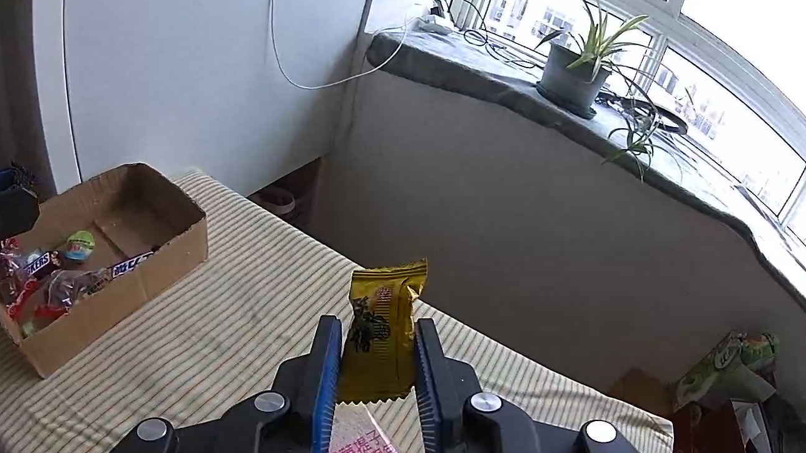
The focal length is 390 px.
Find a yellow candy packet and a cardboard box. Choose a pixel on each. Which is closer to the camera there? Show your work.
Yellow candy packet: pixel (377, 359), depth ≈ 10.5 cm
Cardboard box: pixel (131, 206), depth ≈ 44.3 cm
Depths: 10.5 < 44.3
Closer to the camera: yellow candy packet
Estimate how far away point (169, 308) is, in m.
0.357
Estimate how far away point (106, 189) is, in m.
0.408
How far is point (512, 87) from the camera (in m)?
0.660
